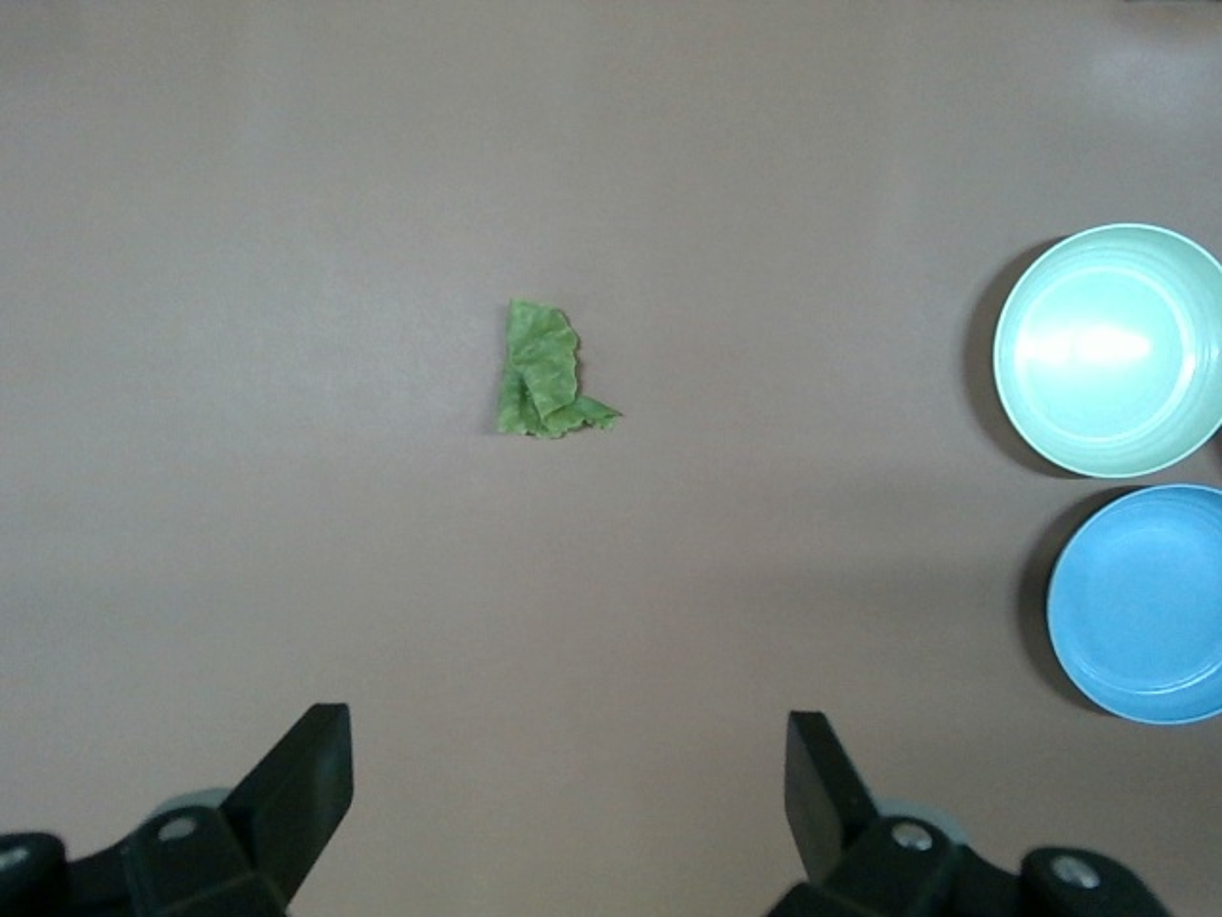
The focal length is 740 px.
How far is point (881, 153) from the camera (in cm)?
59.3
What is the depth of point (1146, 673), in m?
0.606
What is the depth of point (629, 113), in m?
0.592
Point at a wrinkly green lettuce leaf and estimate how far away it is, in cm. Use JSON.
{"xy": [541, 402], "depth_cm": 58.9}
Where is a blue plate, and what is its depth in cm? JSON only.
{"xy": [1135, 593], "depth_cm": 60.4}
